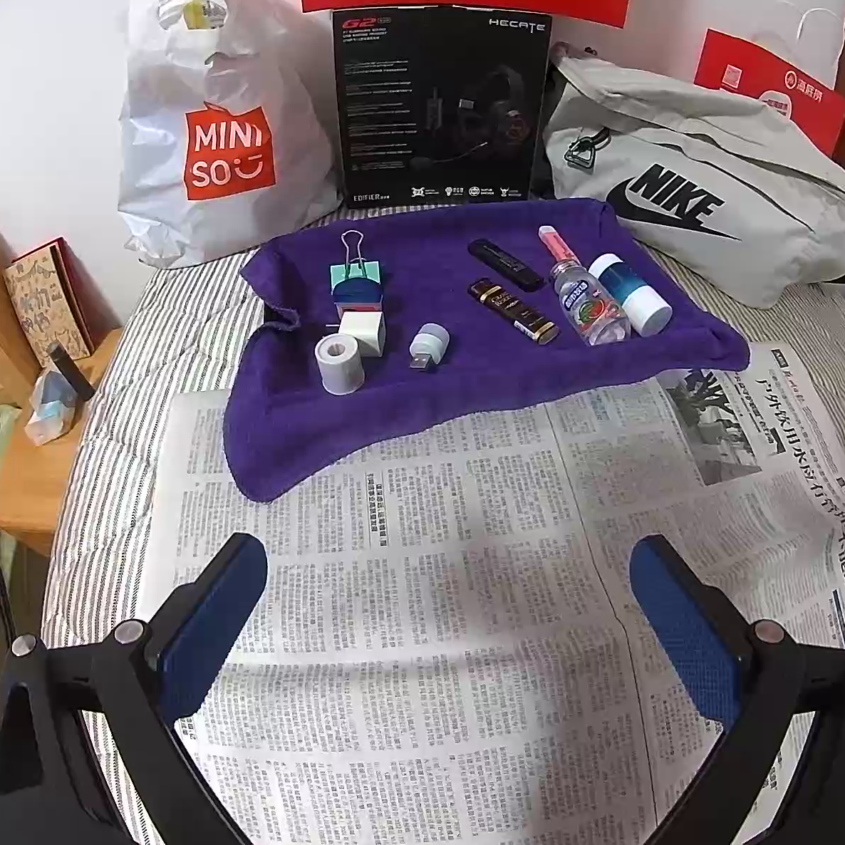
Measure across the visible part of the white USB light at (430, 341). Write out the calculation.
Actual size ≈ 3.5 cm
Opposite edges: (420, 369), (437, 323)
Size in pixels = √((437 - 420)² + (369 - 323)²) = 49 px
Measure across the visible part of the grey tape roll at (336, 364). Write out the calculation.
Actual size ≈ 2.8 cm
Opposite edges: (318, 369), (361, 360)
Size in pixels = √((361 - 318)² + (369 - 360)²) = 44 px
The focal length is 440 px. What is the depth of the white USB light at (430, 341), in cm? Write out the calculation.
Distance from the camera = focal length × actual size / size in pixels = 440 × 3.5 / 49 = 31.4 cm
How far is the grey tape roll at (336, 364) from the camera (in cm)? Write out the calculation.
Distance from the camera = focal length × actual size / size in pixels = 440 × 2.8 / 44 = 28.0 cm
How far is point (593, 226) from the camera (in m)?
0.401
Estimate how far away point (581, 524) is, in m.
0.245
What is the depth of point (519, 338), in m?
0.328
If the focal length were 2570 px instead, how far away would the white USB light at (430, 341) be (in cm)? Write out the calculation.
Distance from the camera = focal length × actual size / size in pixels = 2570 × 3.5 / 49 = 183.6 cm
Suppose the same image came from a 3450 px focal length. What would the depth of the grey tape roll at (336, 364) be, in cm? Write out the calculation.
Distance from the camera = focal length × actual size / size in pixels = 3450 × 2.8 / 44 = 219.5 cm
